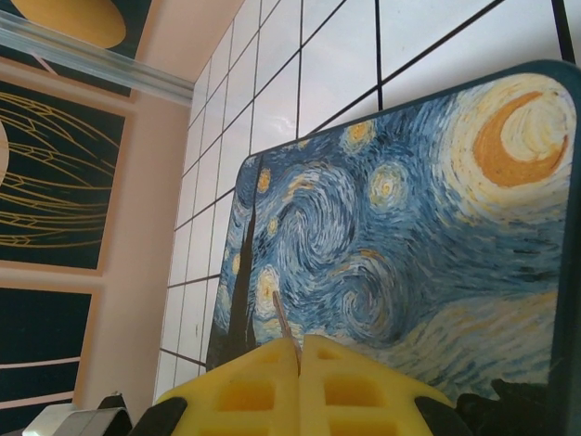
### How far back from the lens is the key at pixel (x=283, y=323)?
It's roughly 5.6 in from the lens.

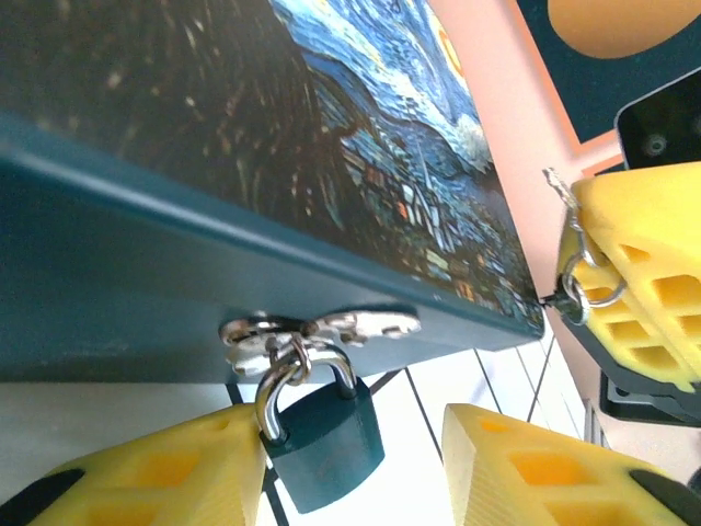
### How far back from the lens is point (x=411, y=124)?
It's roughly 3.4 in from the lens.

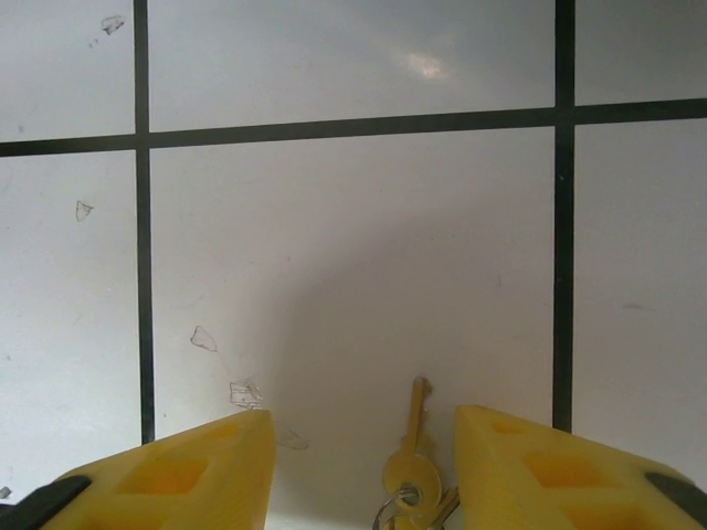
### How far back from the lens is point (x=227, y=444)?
It's roughly 2.9 in from the lens.

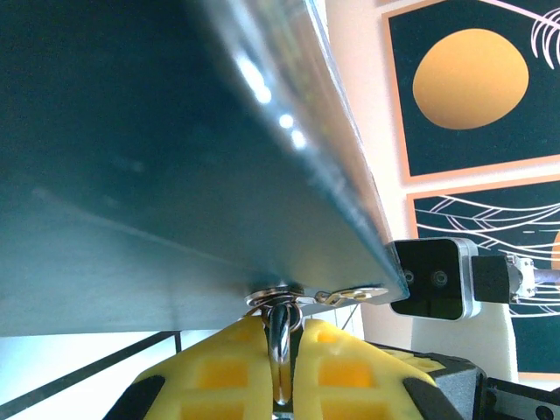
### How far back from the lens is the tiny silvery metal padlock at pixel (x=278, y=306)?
It's roughly 3.2 in from the lens.

